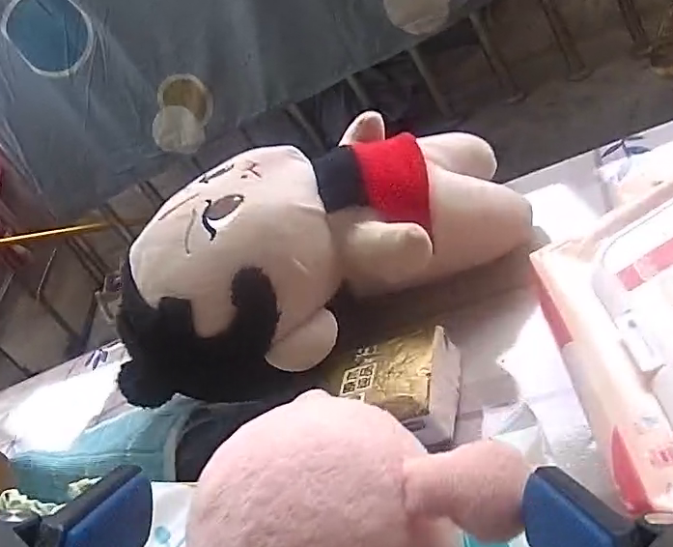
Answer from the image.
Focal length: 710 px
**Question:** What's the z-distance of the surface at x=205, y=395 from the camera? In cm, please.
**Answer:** ~35.4cm.

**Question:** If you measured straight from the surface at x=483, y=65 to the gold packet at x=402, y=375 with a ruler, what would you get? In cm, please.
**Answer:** ~127.4cm.

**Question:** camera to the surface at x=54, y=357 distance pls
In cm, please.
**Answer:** ~177.0cm.

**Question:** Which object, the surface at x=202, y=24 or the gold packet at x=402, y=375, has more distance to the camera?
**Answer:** The surface at x=202, y=24.

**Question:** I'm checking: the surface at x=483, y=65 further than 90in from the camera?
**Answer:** No.

